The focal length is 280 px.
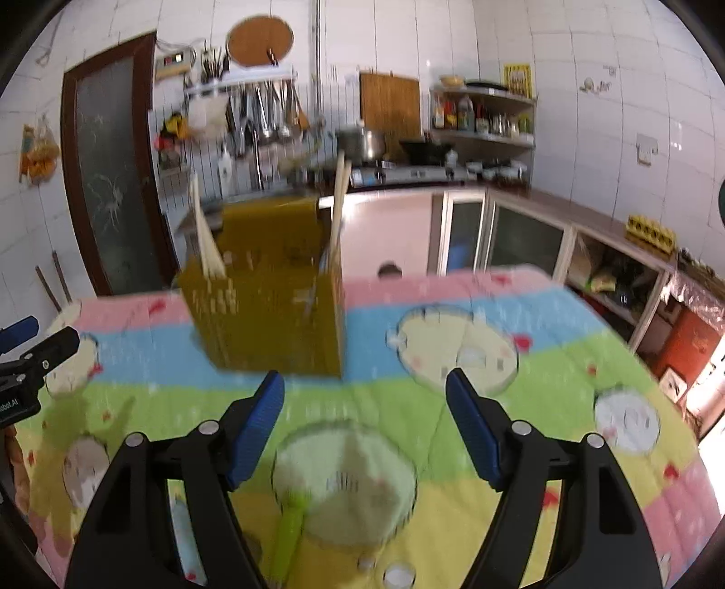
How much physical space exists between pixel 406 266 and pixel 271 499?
137.6 cm

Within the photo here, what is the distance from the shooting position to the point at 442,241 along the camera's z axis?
141.6 centimetres

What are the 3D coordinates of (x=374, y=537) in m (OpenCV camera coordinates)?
(0.007, 0.172, 0.145)

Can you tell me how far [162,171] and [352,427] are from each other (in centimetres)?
138.9

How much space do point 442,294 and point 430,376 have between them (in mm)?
154

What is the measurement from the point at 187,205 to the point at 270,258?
1369mm

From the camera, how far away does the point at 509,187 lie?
1.460m

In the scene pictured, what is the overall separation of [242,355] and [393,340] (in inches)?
6.77

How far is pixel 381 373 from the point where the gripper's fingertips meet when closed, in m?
0.162

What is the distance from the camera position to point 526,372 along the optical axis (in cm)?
26.1

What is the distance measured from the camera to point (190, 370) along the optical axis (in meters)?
0.280

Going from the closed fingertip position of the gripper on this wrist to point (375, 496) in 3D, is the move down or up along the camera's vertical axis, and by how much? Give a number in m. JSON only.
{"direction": "down", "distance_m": 0.116}

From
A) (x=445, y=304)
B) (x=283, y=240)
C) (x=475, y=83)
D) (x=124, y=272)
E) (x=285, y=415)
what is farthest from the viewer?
(x=475, y=83)

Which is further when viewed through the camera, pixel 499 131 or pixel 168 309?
pixel 499 131

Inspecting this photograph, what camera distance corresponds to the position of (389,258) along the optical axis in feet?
4.573

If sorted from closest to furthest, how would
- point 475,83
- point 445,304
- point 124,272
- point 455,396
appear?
point 455,396, point 445,304, point 124,272, point 475,83

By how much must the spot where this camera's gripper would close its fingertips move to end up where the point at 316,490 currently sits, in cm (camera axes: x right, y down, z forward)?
(-3.8, 11.4, 4.8)

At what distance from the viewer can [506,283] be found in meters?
0.415

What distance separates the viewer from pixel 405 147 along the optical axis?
53.74 inches

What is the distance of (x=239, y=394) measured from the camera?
26.2 centimetres

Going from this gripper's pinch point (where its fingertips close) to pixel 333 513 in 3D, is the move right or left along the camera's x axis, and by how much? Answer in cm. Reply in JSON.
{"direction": "left", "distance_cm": 2.3}

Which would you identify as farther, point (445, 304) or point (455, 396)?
point (445, 304)

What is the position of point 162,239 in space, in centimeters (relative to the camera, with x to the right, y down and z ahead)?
(-114.0, -32.8, 125.8)

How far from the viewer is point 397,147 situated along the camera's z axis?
147.0cm

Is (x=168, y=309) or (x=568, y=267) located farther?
(x=568, y=267)

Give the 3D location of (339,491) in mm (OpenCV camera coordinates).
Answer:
(-19, 150, 177)

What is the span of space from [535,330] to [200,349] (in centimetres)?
43.6
